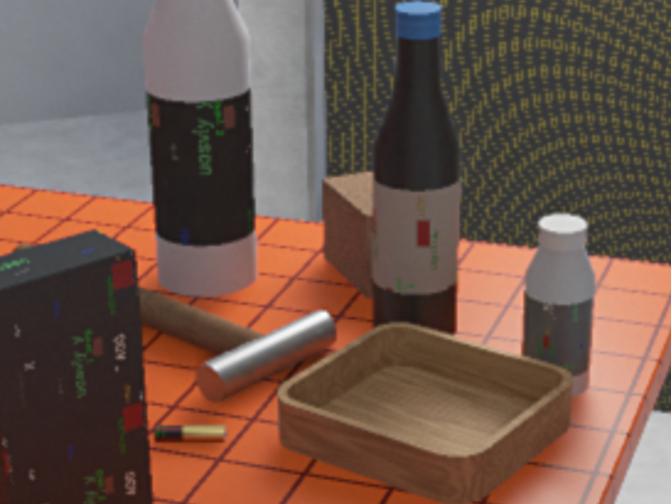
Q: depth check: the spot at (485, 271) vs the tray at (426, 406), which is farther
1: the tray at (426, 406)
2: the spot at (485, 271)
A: 2: the spot at (485, 271)
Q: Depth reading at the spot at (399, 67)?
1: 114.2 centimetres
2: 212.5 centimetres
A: 1: 114.2 centimetres
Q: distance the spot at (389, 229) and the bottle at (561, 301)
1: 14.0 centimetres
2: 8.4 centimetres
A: 1: 14.0 centimetres
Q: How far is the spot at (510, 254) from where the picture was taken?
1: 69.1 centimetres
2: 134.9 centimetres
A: 2: 134.9 centimetres
